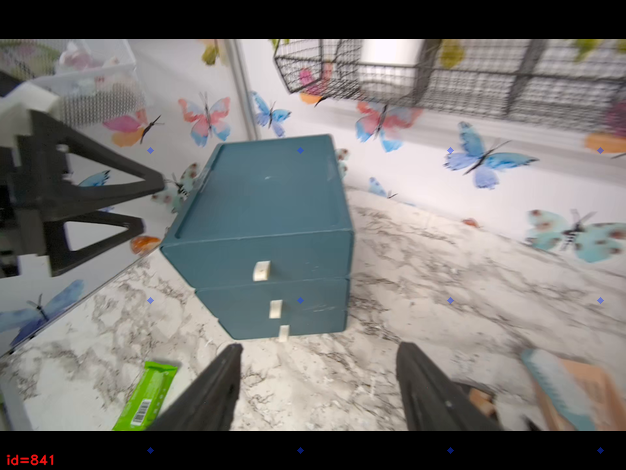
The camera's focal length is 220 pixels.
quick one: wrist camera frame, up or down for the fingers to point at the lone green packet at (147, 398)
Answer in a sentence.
I'd say down.
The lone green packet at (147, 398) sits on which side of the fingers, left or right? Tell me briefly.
Left, that's it.
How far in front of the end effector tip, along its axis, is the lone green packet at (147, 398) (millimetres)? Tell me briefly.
114 millimetres or so.
